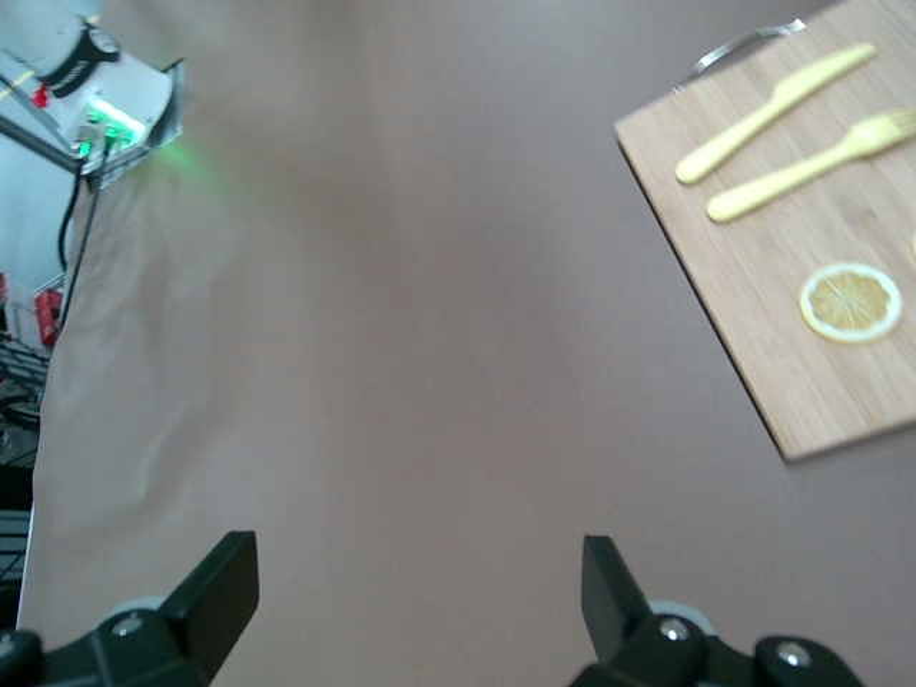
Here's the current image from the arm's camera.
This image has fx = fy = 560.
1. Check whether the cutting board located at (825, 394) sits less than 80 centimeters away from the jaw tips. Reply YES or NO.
YES
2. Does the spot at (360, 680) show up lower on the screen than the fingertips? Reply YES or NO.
YES
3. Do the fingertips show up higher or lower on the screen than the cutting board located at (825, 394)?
lower
